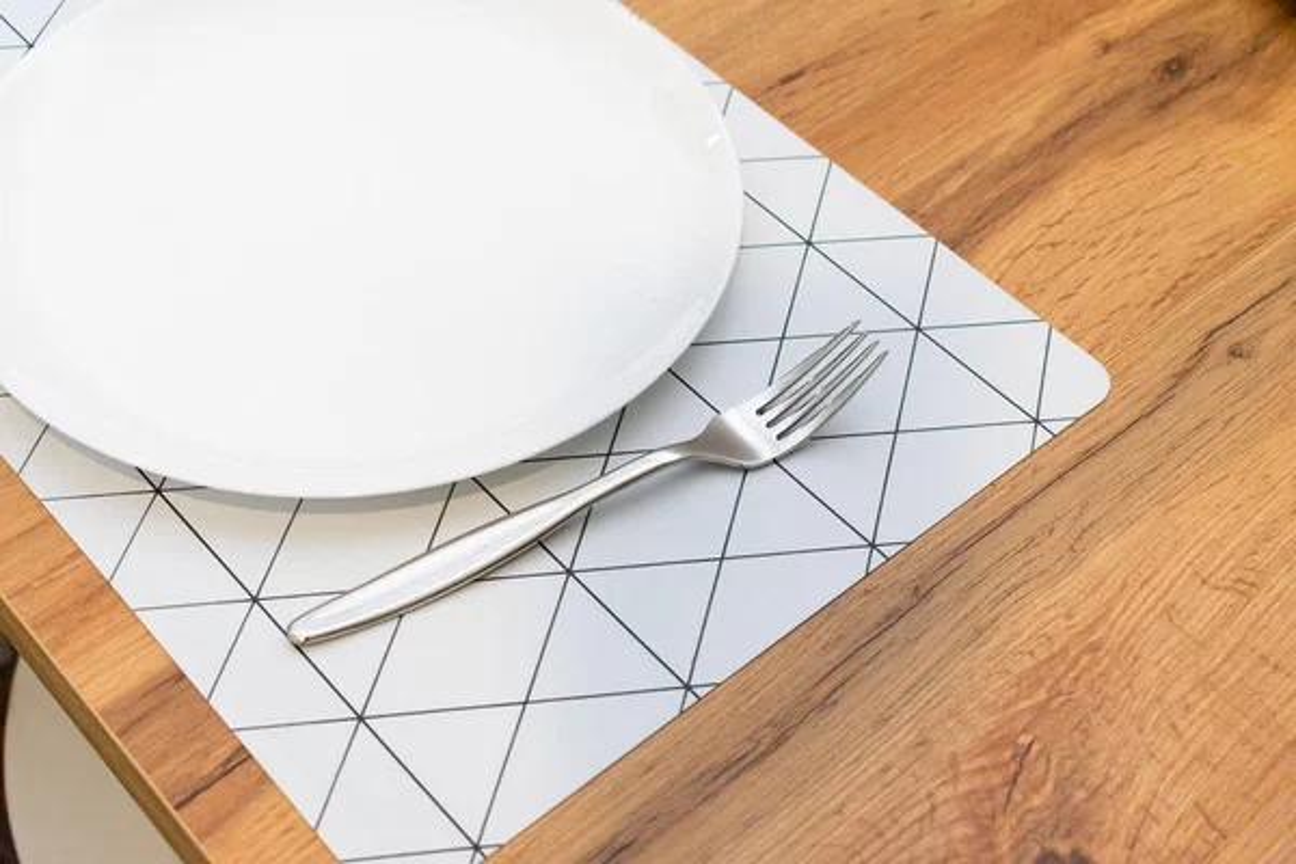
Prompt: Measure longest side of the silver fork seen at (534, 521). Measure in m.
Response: 0.186 m

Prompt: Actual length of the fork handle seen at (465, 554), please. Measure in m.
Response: 0.119 m

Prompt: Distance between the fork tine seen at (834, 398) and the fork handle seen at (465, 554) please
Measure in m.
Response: 0.117 m

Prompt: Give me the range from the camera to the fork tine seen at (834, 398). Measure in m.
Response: 0.632 m

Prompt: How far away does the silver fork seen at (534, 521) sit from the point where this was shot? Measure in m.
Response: 0.602 m

